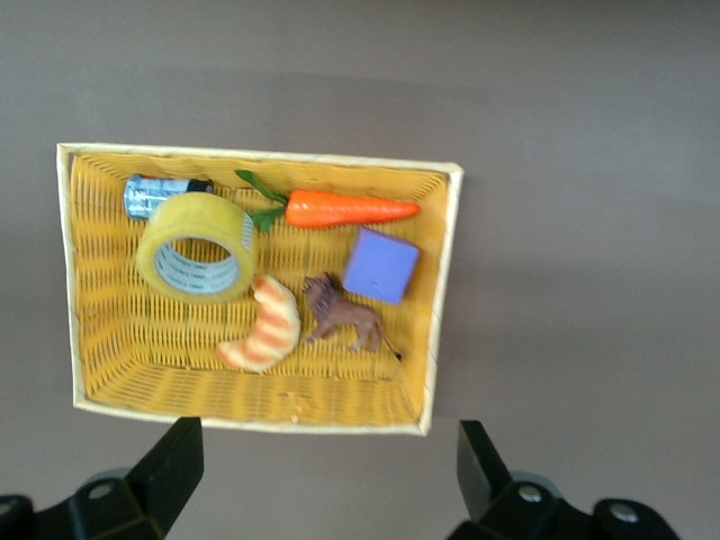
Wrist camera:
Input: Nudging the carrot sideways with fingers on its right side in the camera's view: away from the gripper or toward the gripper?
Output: away from the gripper
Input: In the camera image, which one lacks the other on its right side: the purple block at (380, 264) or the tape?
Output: the purple block
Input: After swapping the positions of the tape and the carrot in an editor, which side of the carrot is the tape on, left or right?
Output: right
